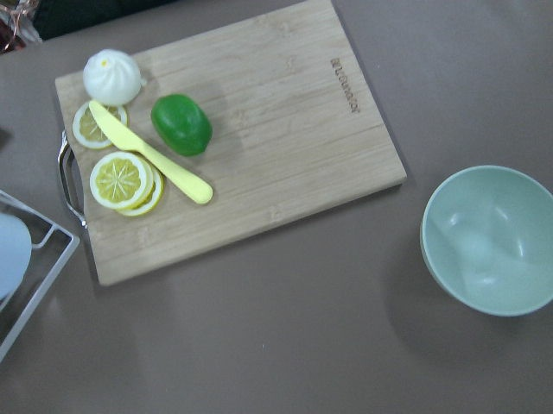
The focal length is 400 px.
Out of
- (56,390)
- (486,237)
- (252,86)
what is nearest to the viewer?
(56,390)

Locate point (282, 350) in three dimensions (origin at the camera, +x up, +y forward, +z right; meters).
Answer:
(-0.119, 0.339, 0.005)

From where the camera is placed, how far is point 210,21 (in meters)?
0.432

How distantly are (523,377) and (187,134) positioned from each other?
1.169 feet

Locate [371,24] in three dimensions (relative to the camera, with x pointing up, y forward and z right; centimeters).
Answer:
(19.5, 42.3, 10.0)

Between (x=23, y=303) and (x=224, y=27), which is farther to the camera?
(x=224, y=27)

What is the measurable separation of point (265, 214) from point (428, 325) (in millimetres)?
170

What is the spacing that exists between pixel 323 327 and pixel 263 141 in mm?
177

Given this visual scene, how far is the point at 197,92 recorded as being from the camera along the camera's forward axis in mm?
399

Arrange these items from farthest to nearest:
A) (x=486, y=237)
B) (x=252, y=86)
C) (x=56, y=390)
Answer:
(x=252, y=86) > (x=486, y=237) > (x=56, y=390)

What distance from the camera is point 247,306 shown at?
1.132ft

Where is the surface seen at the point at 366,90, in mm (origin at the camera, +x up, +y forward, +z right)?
(118, 397, 89)

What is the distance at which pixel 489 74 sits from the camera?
406mm

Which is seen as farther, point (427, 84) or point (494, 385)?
point (427, 84)

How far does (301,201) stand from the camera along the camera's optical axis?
0.358 meters

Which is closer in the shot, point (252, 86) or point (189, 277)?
point (189, 277)

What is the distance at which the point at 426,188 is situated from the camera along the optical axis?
0.376 meters

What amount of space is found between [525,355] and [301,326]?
7.59 inches

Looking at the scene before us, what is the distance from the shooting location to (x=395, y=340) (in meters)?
0.342

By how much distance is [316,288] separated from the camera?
350 millimetres

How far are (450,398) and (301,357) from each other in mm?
127

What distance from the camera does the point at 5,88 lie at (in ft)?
1.330

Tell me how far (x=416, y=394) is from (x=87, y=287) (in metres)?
0.292
